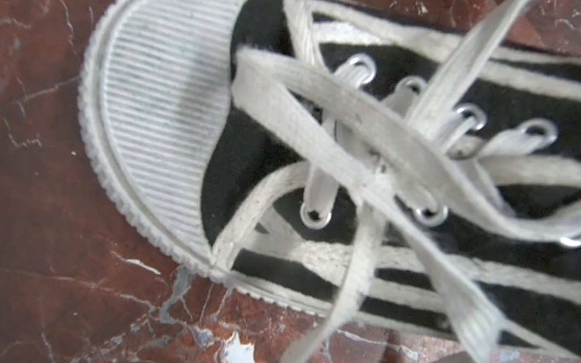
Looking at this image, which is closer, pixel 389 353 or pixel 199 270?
pixel 199 270

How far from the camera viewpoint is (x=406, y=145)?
0.082m

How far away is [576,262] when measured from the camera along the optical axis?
78mm

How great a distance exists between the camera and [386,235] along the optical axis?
0.098 m

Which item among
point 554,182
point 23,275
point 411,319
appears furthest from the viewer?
point 23,275

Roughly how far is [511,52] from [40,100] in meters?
0.161

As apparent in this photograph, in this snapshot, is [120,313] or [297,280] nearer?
[297,280]

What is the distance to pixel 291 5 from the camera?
10.4 cm

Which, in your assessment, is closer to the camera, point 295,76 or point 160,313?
point 295,76

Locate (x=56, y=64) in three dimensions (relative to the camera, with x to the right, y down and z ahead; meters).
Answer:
(-0.091, -0.043, 0.139)

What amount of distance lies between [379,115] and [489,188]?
0.094ft

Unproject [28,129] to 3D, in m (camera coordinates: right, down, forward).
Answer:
(-0.101, -0.019, 0.138)

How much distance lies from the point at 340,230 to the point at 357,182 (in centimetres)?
1.8

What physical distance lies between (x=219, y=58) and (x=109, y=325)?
4.07 inches

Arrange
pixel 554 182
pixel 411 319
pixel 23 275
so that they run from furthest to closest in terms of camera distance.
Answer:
pixel 23 275
pixel 411 319
pixel 554 182

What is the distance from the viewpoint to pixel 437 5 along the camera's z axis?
0.150 metres

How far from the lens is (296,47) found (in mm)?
102

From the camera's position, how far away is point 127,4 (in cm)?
10.4

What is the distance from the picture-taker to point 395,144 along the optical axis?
8.3 centimetres

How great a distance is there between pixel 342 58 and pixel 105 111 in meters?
0.068

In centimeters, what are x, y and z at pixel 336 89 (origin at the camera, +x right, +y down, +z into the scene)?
(1.1, -2.1, 9.0)

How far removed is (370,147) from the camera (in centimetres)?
9.0

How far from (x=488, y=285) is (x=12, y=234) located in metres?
0.162
